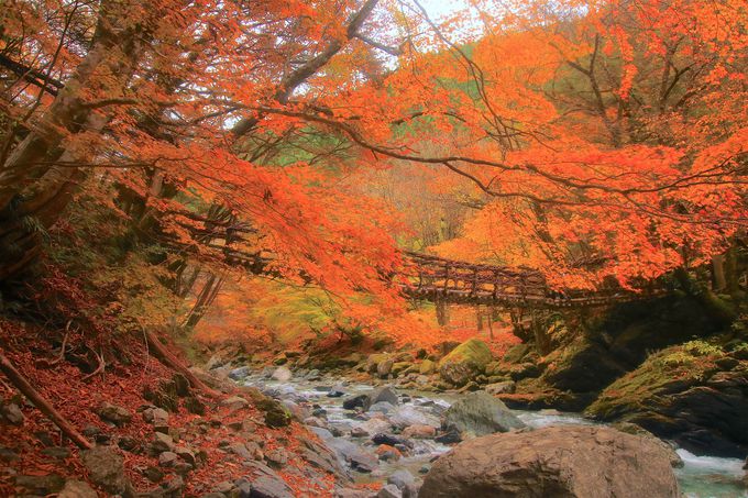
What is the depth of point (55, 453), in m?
2.72
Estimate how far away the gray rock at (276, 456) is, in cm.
467.2
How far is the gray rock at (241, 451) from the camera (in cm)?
433.4
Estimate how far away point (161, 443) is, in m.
3.58
